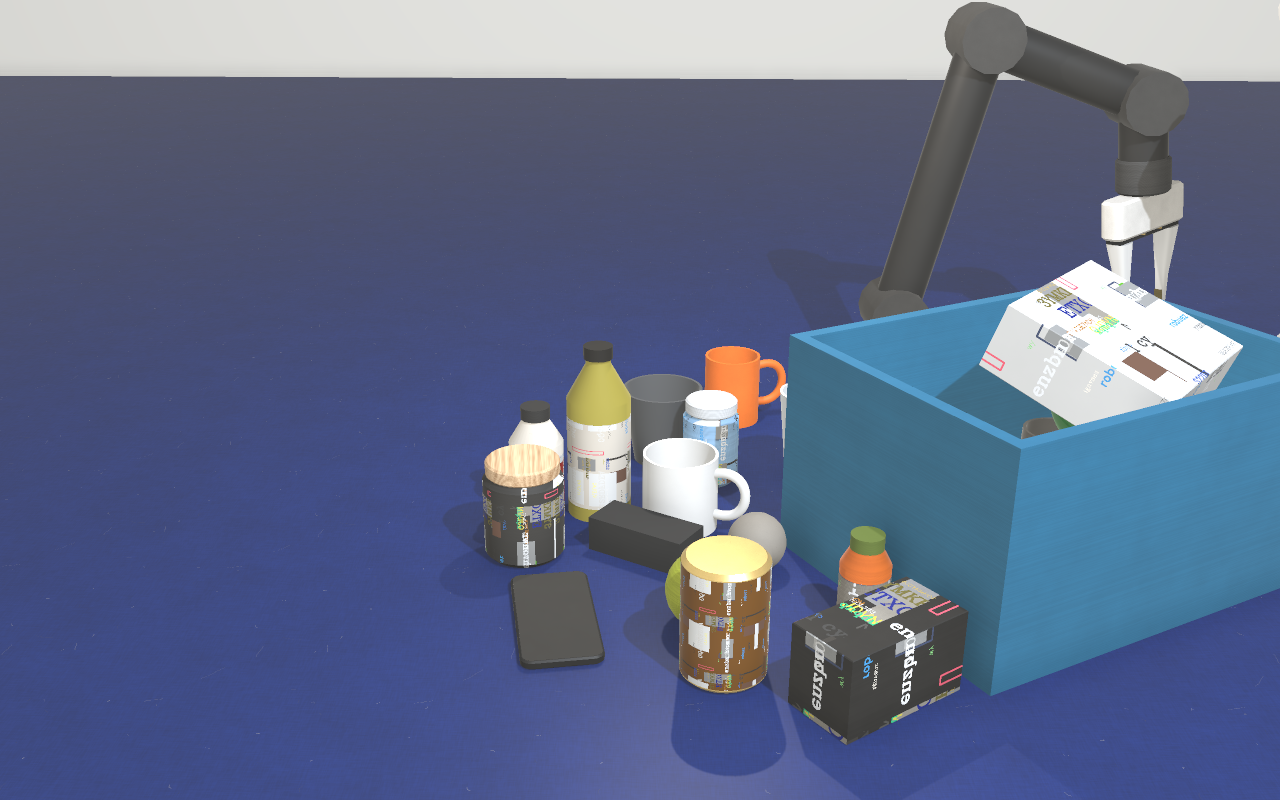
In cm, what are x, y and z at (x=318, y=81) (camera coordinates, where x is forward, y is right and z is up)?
(432.0, -108.9, 107.9)

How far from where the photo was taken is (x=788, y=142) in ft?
10.844

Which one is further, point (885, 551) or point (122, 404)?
point (122, 404)

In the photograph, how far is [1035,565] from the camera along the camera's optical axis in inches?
39.77

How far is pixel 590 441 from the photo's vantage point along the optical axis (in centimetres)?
128.6

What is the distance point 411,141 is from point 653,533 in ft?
7.570

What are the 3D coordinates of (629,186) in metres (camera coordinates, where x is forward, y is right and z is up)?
(2.811, -0.023, 0.470)

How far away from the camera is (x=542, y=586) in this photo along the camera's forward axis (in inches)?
46.55

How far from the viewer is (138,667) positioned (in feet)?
3.518

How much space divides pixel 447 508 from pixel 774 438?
1.344 ft

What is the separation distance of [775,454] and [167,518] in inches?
26.34

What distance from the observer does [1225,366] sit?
1165mm

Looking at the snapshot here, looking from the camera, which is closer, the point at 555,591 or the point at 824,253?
the point at 555,591

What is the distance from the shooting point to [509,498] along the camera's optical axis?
1.198 metres

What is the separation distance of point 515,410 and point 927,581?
0.671m

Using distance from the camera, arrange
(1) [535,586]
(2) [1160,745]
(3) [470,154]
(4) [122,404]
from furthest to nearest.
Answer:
(3) [470,154]
(4) [122,404]
(1) [535,586]
(2) [1160,745]

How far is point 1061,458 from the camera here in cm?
98.2
